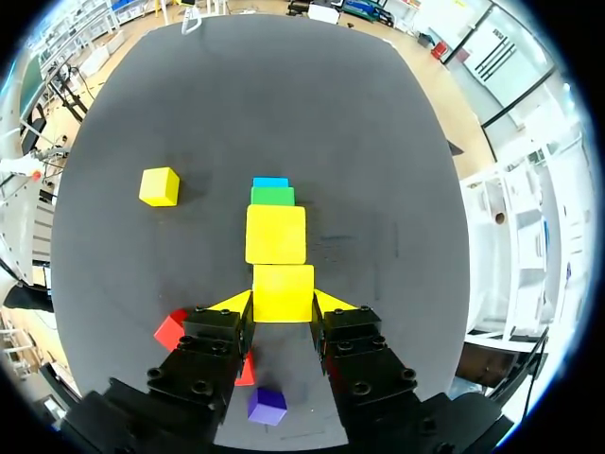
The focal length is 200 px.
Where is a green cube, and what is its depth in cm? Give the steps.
Position in the image: (272, 196)
Endpoints: (250, 194), (294, 196)
Span in pixels = sqrt((294 - 250)^2 + (196 - 194)^2) = 44 px
Real span ≈ 2.9 cm
Distance = focal length * real span / span in pixels = 200 * 2.9 / 44 = 13.2 cm
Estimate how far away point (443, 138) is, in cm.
26.6
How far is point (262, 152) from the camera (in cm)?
20.3
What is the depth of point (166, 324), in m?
0.127
